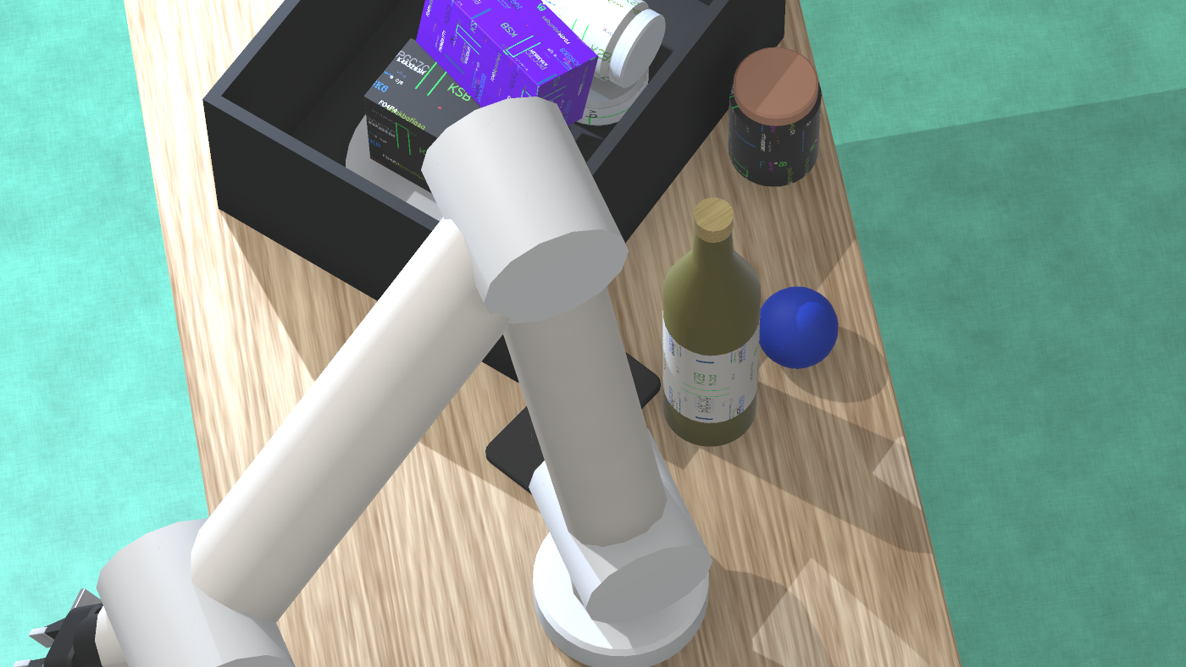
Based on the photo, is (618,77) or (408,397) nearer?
(408,397)

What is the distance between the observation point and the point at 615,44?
416.0cm

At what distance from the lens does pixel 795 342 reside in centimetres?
407.2

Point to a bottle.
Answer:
(711, 334)

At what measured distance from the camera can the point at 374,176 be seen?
4.201 m

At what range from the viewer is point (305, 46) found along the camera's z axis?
163.82 inches

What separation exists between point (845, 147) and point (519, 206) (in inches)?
67.39

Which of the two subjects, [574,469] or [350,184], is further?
[350,184]

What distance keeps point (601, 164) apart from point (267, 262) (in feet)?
1.065

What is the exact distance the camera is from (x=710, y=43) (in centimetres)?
411.2

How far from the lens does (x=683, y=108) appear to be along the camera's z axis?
4136 mm

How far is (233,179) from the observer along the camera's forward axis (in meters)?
4.141

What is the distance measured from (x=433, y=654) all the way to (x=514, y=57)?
48.0 cm

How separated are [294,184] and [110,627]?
0.639m

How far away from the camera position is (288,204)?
4.114 m

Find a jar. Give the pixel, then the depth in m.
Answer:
[774, 117], 4.114 m

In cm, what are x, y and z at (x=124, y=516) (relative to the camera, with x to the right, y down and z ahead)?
(-45.1, 17.6, 488.3)

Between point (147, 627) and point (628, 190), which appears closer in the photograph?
point (147, 627)

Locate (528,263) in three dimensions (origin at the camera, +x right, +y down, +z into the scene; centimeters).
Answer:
(-4.3, -4.7, 340.0)
